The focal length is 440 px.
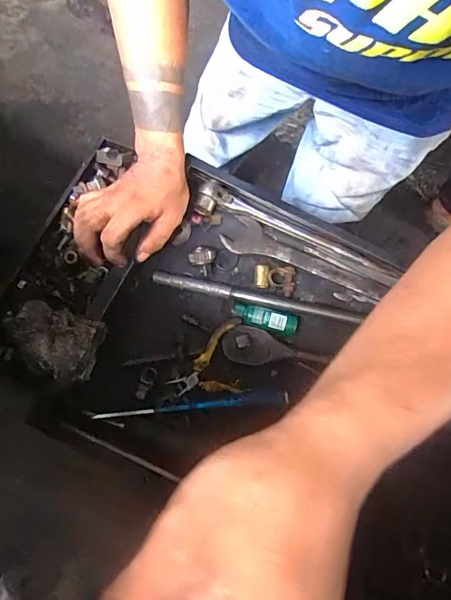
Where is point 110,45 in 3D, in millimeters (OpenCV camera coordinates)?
(-350, -774, 1322)

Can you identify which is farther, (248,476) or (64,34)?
(64,34)

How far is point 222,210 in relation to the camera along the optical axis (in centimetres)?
53.6

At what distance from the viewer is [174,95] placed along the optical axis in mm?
446

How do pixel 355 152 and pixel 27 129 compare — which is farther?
pixel 27 129

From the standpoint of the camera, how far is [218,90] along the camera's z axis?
2.471 ft

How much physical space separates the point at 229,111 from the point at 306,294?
42.7 centimetres

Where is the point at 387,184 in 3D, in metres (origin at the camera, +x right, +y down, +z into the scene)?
(0.276, -0.196, 0.740)

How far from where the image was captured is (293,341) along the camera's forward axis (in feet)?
1.636

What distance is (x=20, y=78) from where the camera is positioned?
1299mm

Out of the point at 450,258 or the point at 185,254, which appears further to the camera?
the point at 185,254

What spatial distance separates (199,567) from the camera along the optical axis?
134mm

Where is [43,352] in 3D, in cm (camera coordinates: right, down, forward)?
(-18.2, 5.2, 43.5)

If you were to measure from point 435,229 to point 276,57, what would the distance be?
2.423ft

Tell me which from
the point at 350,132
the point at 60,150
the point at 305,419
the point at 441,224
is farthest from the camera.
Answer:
the point at 60,150

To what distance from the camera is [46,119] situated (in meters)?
1.290

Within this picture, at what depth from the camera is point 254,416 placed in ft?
1.582

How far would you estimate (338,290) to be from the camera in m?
0.522

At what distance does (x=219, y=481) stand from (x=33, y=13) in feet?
5.437

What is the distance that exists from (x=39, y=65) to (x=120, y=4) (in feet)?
3.615

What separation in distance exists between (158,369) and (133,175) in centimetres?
21.5

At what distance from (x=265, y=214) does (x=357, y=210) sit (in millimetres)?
405

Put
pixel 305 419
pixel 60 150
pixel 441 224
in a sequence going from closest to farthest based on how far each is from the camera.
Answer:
pixel 305 419, pixel 441 224, pixel 60 150
